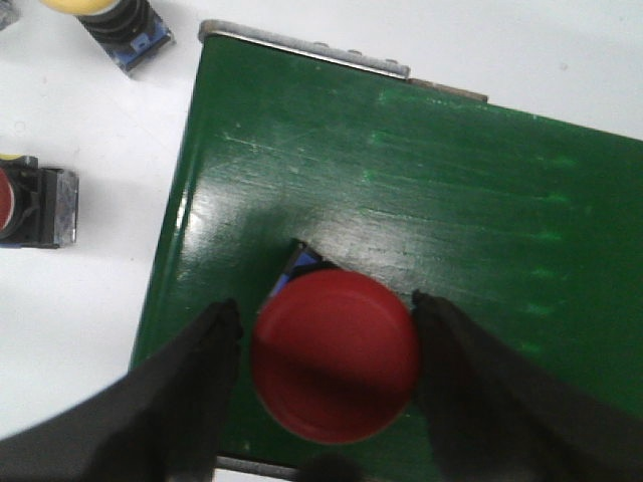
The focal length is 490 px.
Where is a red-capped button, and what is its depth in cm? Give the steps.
Location: (336, 351)
Endpoints: (335, 269), (335, 442)
Span in pixels = 442 - 269 = 173 px
Physical span ~ 3.8 cm
Distance from the camera = focal length * physical span / span in pixels = 490 * 3.8 / 173 = 10.8 cm
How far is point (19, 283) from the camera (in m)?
0.241
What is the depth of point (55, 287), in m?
0.242
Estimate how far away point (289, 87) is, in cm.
18.4
